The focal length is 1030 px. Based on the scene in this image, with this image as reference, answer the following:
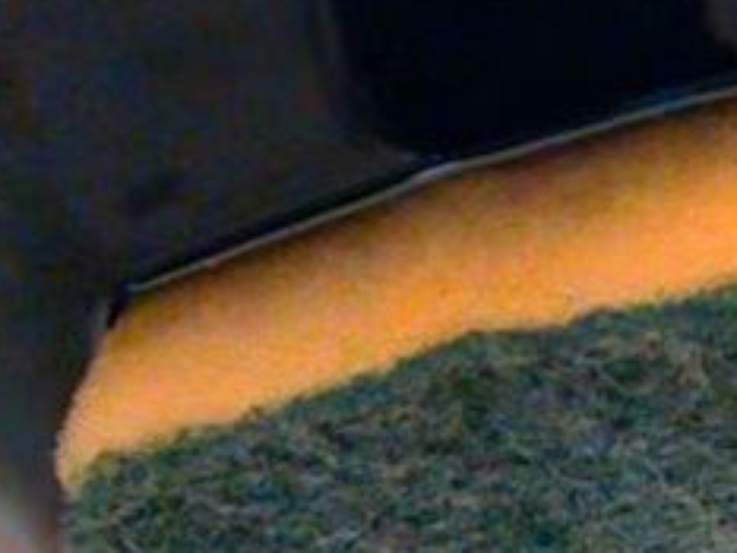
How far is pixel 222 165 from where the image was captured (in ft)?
0.296

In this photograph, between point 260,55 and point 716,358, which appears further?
point 260,55

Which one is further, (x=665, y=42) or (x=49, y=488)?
(x=49, y=488)

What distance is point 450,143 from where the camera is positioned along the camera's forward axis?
0.087m

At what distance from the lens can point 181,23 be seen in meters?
0.086

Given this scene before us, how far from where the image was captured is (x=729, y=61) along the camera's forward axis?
81mm

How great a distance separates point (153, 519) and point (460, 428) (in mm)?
21

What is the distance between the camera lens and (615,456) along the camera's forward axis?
65 millimetres

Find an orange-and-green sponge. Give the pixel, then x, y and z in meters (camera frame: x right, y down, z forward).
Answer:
[548, 485], at (0.012, 0.014, 0.066)

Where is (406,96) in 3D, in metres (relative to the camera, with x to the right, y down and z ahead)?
(0.003, -0.015, 0.086)

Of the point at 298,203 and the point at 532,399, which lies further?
the point at 298,203

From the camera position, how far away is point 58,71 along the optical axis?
0.089 m

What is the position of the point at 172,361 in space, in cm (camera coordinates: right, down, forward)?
(-1.3, 0.6, 7.4)

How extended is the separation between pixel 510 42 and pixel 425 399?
0.108ft

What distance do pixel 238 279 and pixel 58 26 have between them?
0.026 meters

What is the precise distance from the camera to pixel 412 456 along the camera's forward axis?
66mm

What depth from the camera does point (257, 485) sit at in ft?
0.225
